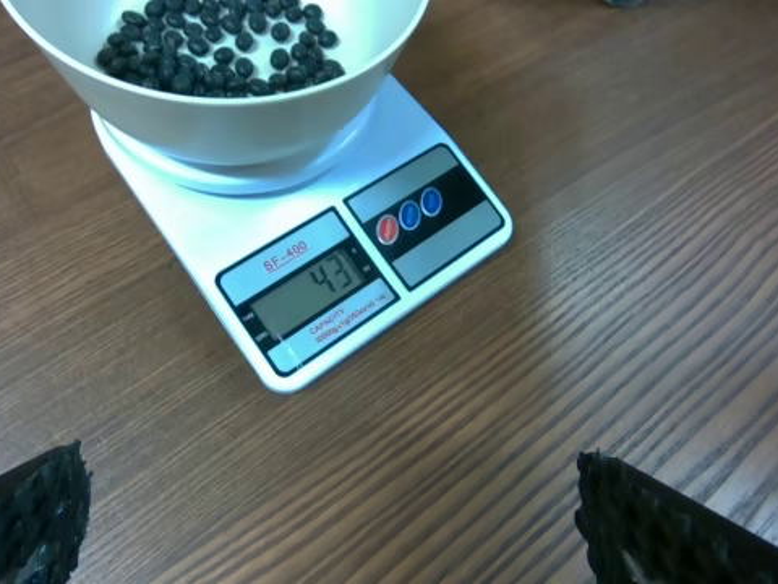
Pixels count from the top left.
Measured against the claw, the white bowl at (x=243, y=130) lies left.
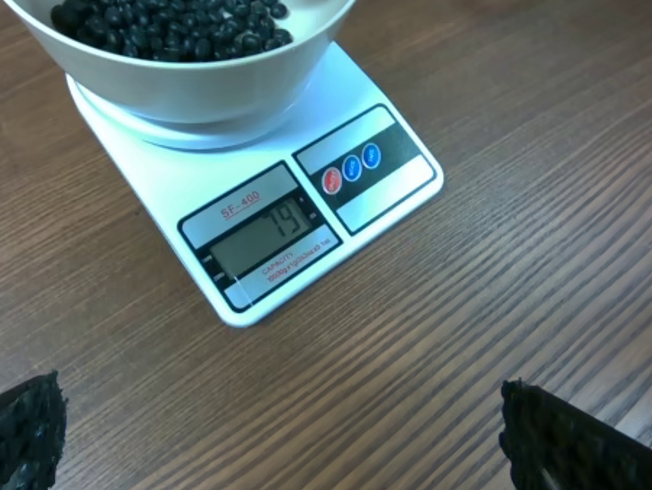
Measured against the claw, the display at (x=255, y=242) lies left.
